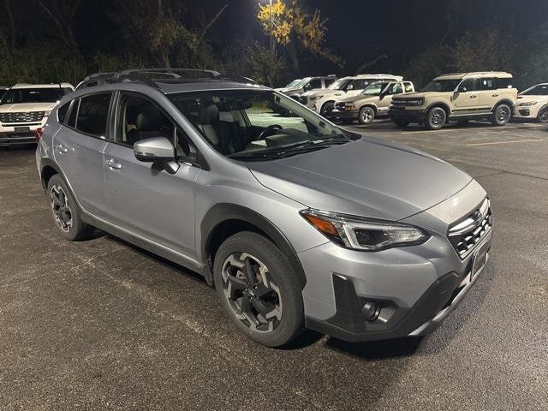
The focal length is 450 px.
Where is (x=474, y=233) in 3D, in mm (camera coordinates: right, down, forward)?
(1236, 171, 2783)

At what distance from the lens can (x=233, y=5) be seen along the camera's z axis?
36062 millimetres

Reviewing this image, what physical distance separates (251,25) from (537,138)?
1220 inches

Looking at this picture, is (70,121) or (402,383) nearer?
(402,383)

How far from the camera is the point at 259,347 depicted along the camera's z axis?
9.54ft

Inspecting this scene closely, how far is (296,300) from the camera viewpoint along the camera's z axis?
259 centimetres

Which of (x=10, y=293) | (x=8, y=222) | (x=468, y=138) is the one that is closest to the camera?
(x=10, y=293)

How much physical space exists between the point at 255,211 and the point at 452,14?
3274 centimetres

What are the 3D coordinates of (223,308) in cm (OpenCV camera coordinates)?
(-35, 72, 317)

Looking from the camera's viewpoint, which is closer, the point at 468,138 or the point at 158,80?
the point at 158,80

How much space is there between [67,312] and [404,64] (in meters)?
33.9

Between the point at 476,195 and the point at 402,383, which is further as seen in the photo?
the point at 476,195

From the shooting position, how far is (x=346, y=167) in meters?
2.99

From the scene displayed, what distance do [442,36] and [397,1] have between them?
6.39 m

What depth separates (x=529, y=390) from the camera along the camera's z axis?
2461 millimetres

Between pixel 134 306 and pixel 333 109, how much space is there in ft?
50.8

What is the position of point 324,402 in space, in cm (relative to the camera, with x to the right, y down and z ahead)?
(27, 105, 241)

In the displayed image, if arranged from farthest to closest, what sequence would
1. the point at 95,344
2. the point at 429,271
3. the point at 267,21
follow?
the point at 267,21, the point at 95,344, the point at 429,271

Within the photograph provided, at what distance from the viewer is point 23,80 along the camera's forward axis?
73.0 ft

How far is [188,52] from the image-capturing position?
3034cm

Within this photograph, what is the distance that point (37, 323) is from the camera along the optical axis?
321 cm

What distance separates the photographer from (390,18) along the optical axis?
36344 mm

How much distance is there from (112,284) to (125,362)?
3.76 feet
